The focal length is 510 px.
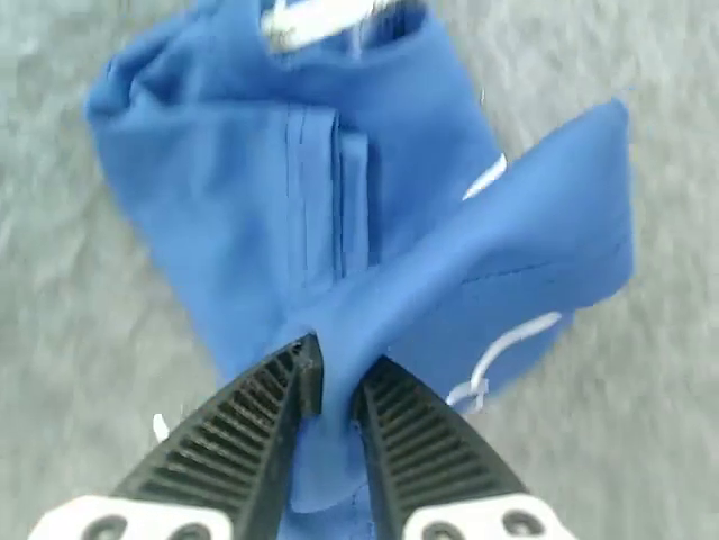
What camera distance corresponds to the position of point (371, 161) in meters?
0.181

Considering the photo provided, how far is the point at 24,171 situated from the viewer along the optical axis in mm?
182

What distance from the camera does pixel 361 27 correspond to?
176 mm

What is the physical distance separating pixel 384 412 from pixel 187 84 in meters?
0.134

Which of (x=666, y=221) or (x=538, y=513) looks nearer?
(x=538, y=513)

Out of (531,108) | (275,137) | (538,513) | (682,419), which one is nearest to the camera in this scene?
(538,513)

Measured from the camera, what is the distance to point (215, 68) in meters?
0.172

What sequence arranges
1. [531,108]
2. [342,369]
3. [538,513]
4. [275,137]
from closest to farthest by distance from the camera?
[538,513], [342,369], [275,137], [531,108]

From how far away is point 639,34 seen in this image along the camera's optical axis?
0.197 meters

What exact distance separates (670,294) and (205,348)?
20.1 cm

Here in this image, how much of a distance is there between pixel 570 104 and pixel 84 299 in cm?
20.3

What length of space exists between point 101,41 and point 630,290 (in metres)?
0.229

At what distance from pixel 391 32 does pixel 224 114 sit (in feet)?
0.215

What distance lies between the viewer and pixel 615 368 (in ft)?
0.753

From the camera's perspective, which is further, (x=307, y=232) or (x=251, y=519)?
(x=307, y=232)

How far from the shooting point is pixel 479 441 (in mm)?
94

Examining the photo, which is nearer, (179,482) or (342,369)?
(179,482)

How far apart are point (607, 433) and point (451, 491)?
0.610 feet

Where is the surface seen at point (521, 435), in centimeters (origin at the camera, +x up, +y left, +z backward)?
(-7.5, -6.9, -23.2)

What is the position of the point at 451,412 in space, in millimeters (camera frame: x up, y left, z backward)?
(-28, -16, -102)

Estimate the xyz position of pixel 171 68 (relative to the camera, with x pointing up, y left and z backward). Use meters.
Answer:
(0.068, 0.067, -0.172)

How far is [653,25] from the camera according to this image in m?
0.197

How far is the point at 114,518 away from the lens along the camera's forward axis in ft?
0.234
